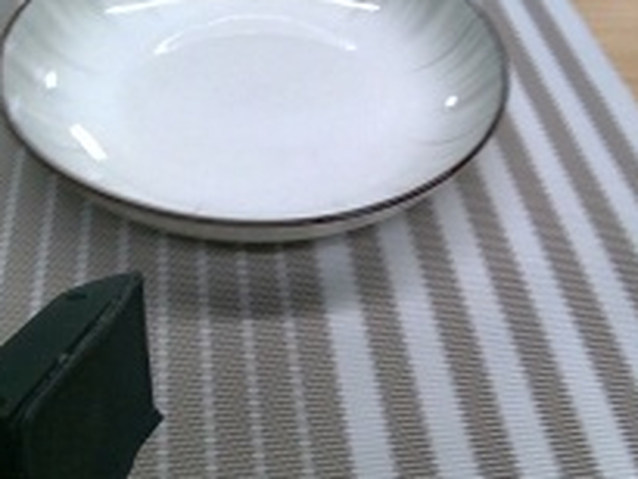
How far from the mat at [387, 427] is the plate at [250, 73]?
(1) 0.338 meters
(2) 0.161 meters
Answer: (2)
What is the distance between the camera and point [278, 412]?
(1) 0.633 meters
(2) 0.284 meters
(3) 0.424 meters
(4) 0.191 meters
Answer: (4)
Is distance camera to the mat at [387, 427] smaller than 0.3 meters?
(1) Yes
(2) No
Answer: (1)
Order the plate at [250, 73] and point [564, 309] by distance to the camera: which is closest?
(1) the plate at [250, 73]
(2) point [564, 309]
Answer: (2)
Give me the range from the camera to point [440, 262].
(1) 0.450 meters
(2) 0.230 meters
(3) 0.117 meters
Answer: (2)
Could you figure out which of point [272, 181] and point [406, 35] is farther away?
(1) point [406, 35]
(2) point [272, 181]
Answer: (1)
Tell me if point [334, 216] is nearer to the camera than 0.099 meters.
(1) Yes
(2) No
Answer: (2)
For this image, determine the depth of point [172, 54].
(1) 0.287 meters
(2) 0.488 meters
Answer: (1)
